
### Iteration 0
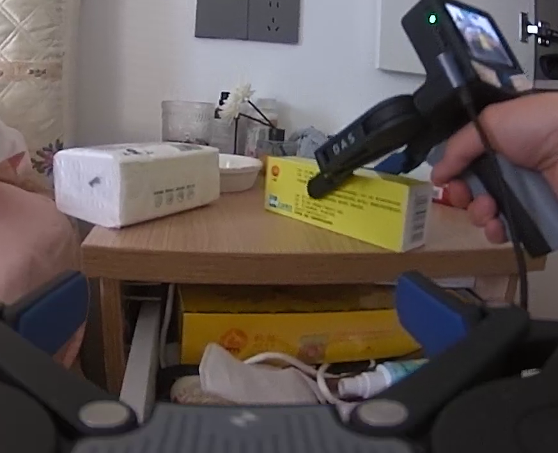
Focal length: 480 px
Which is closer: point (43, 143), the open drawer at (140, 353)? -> Looks like the open drawer at (140, 353).
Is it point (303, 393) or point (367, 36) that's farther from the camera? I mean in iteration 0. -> I think point (367, 36).
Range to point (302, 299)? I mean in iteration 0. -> The camera is 40.6 cm from point (302, 299).

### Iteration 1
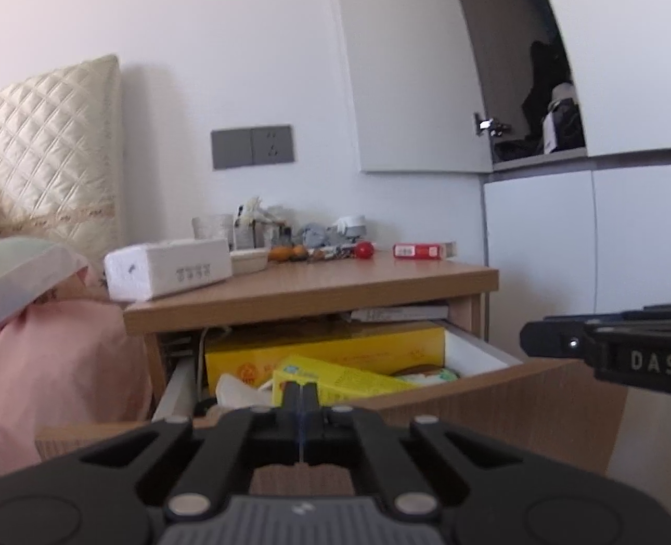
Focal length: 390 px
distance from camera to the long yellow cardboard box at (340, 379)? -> Maybe 30.9 cm.
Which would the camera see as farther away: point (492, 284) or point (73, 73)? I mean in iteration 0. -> It's point (73, 73).
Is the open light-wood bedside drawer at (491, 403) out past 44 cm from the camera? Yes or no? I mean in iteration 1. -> no

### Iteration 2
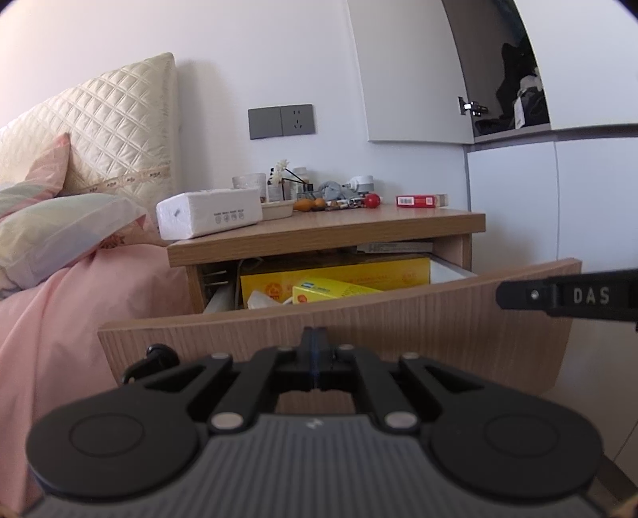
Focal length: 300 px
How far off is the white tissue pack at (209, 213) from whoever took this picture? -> The camera is 36.1 cm from the white tissue pack at (209, 213).
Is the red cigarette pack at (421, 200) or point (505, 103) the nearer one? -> Pretty sure it's the red cigarette pack at (421, 200).
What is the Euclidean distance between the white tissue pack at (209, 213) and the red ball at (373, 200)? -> Looks like 32.4 cm.
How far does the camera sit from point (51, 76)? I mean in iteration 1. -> 54.3 cm, roughly.

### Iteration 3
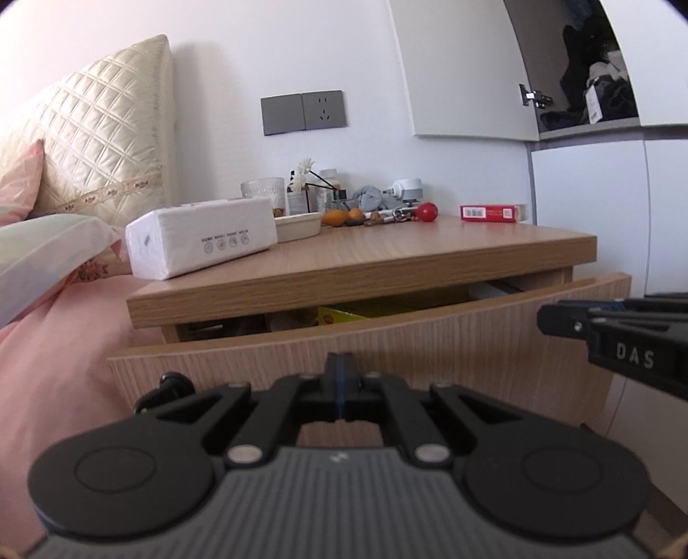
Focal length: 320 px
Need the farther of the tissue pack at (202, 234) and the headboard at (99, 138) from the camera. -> The headboard is more distant.
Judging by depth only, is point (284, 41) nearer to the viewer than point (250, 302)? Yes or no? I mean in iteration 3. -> no
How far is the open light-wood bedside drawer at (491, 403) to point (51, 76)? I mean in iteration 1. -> About 88.0 cm.
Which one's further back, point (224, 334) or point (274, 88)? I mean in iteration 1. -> Point (274, 88) is further.
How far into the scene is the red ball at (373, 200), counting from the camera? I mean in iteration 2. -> Maybe 56.0 cm.
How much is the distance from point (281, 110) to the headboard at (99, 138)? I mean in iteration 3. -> Best guess: 37.3 cm.
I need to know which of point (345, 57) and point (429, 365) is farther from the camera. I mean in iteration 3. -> Point (345, 57) is further.
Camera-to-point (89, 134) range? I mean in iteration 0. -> Around 71.6 cm.
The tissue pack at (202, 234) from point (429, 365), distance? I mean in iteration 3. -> About 20.9 cm apart.
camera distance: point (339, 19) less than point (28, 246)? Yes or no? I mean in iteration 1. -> no
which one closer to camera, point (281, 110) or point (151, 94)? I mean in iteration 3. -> point (151, 94)
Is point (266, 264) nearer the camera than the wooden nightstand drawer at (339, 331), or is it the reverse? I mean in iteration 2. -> The wooden nightstand drawer at (339, 331), I think.
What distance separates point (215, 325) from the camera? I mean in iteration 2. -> Point (215, 325) sits about 15.5 cm away.
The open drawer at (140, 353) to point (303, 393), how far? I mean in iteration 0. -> About 13.1 cm.
